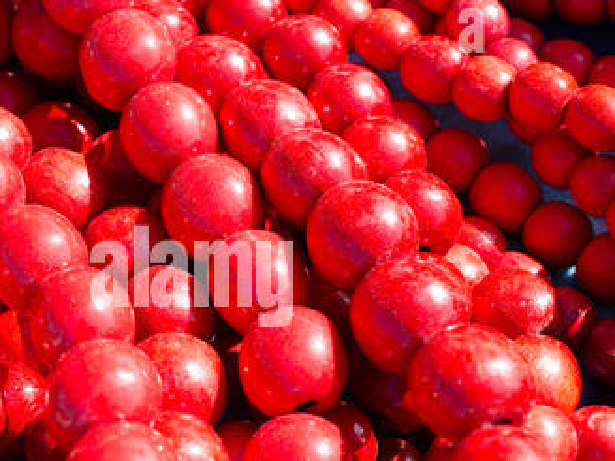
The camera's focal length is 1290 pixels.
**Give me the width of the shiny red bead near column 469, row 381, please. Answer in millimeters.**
17

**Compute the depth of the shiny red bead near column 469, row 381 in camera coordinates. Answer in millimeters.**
181

